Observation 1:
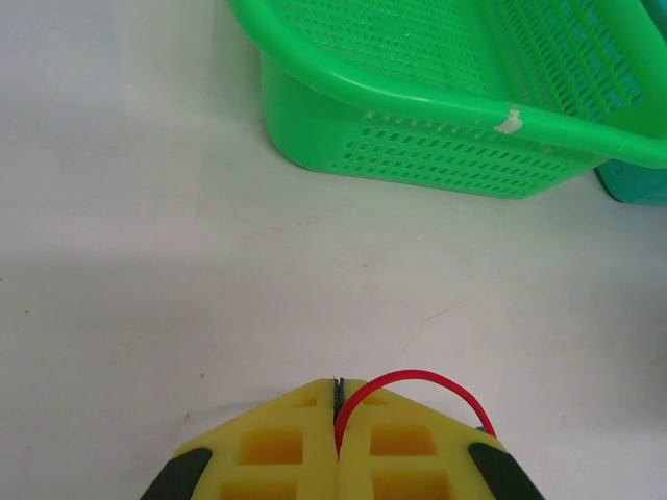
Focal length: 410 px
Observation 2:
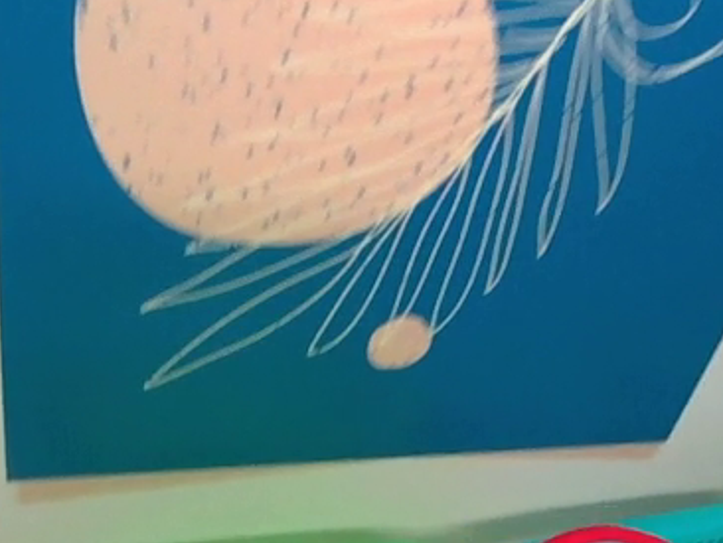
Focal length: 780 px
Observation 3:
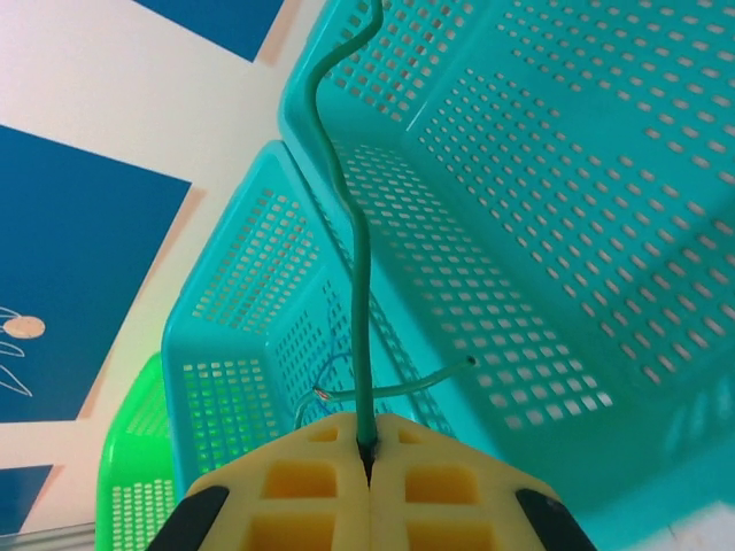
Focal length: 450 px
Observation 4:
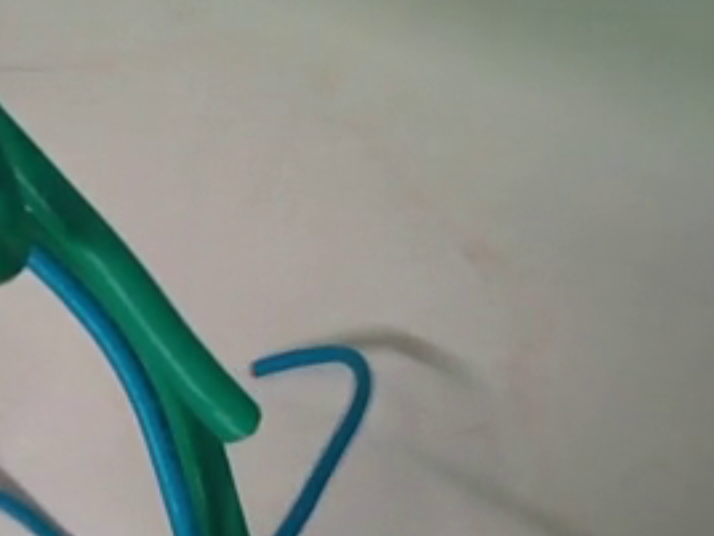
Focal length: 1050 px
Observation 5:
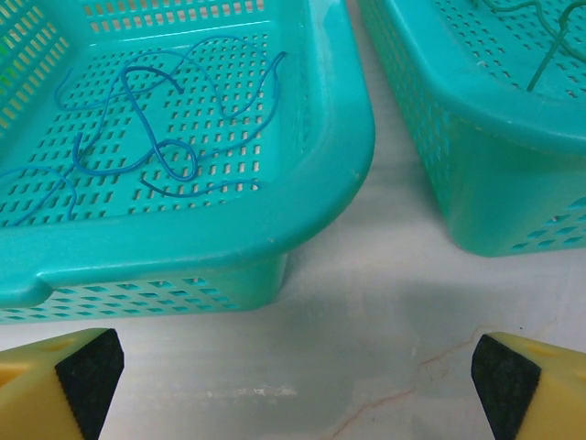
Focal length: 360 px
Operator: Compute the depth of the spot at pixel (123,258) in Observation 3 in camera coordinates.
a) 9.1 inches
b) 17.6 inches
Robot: b) 17.6 inches
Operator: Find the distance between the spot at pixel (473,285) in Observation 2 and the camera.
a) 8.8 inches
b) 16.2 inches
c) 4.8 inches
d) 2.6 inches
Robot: b) 16.2 inches
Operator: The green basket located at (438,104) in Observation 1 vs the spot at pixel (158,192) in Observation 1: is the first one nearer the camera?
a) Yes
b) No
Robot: a) Yes
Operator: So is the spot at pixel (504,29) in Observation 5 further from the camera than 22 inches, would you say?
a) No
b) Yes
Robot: a) No
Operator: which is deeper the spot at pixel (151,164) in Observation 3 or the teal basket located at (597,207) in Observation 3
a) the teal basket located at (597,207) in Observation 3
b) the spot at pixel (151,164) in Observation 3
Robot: b) the spot at pixel (151,164) in Observation 3
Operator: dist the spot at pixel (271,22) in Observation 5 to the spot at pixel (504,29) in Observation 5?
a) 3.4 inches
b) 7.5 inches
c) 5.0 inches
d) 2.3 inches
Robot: b) 7.5 inches
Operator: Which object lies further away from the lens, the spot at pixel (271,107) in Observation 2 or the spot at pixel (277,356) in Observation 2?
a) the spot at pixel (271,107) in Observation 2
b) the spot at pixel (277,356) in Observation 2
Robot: b) the spot at pixel (277,356) in Observation 2
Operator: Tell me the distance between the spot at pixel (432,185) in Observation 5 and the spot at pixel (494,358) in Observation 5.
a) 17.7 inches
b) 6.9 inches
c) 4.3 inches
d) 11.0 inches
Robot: c) 4.3 inches
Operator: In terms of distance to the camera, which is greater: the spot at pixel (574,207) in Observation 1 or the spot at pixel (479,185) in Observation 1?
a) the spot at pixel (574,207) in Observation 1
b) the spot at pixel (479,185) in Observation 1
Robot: a) the spot at pixel (574,207) in Observation 1
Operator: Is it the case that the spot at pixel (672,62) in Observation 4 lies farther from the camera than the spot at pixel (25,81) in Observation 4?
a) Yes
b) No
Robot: b) No
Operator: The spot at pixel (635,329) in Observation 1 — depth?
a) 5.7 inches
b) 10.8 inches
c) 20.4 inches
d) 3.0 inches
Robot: b) 10.8 inches
